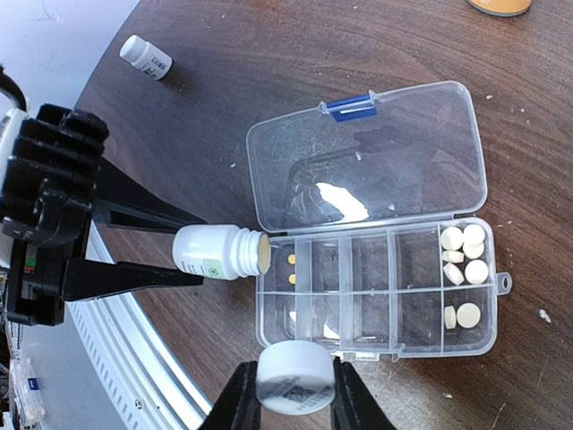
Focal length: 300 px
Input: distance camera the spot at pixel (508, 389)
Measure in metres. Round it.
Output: From the lens, the spot at pixel (508, 389) is about 0.11 m away.
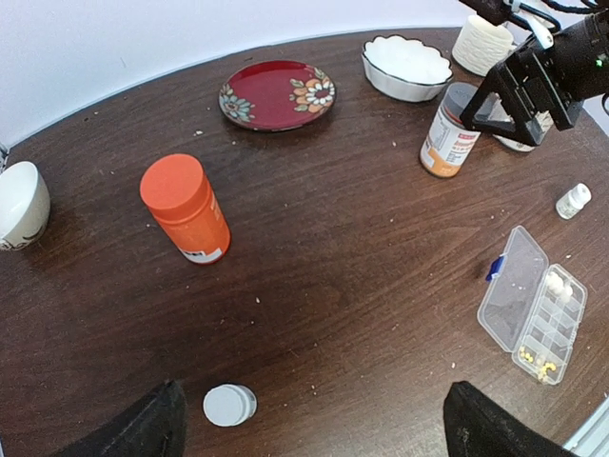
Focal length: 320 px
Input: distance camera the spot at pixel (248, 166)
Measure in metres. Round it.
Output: From the lens, the spot at pixel (248, 166) is about 0.36 m away.
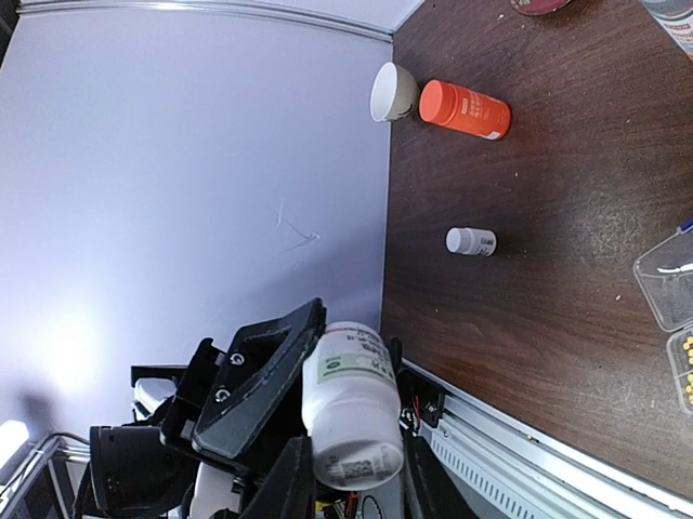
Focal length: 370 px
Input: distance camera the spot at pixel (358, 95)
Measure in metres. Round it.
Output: From the lens, the spot at pixel (358, 95) is about 0.79 m away.
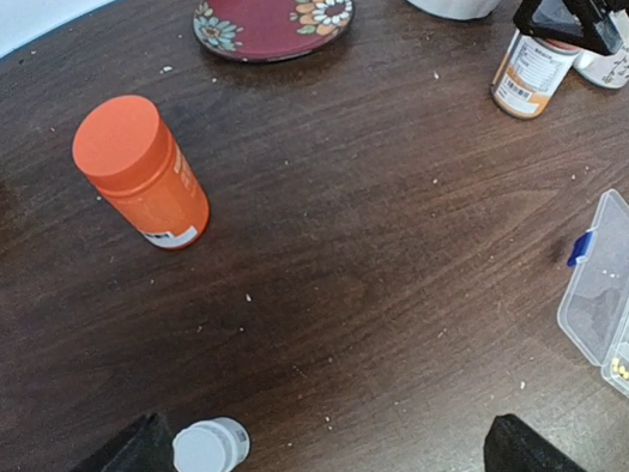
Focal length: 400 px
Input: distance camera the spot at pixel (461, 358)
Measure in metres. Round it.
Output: From the lens, the spot at pixel (461, 358) is about 0.24 m away.
